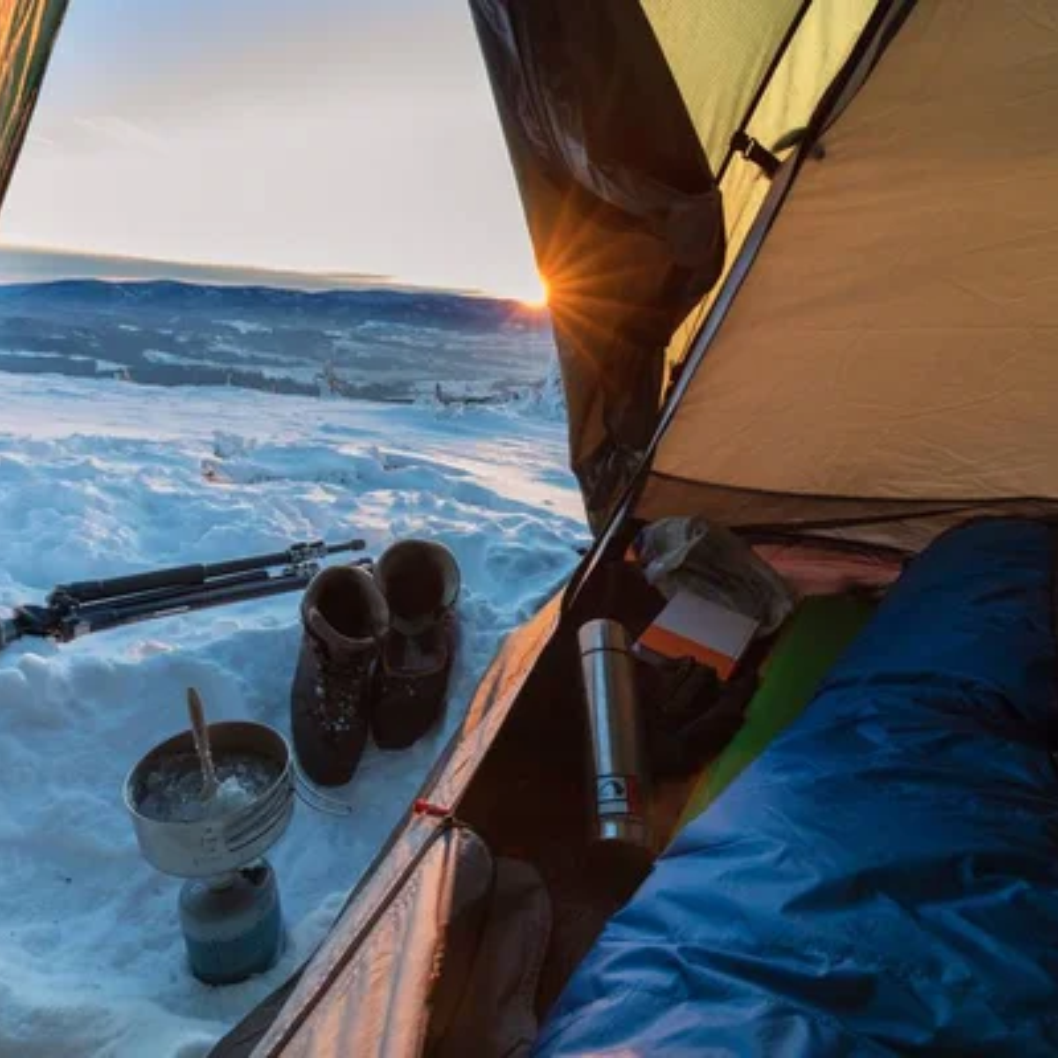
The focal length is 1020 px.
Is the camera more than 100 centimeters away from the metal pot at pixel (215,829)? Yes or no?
no
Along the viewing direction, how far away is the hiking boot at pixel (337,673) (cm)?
120.4 centimeters
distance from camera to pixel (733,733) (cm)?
112.7 centimeters
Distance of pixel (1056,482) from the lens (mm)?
1310 millimeters
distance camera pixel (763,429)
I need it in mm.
1406 millimeters
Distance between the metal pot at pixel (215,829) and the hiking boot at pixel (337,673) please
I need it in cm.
35.7 centimeters
